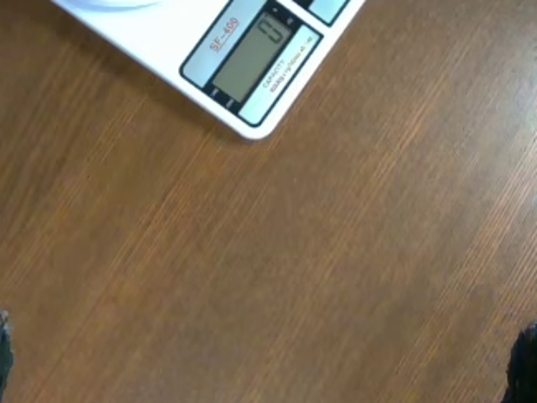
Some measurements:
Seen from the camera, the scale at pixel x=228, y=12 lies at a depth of 30.6 cm.
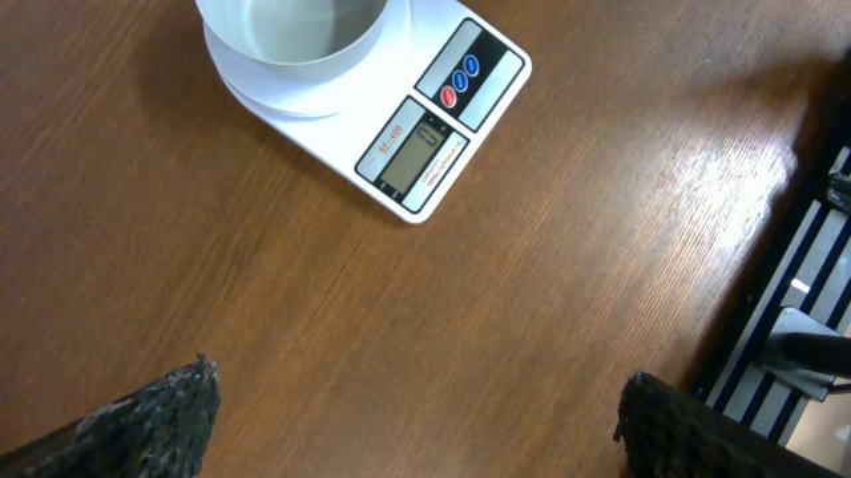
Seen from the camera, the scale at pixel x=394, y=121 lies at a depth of 30.6 cm.
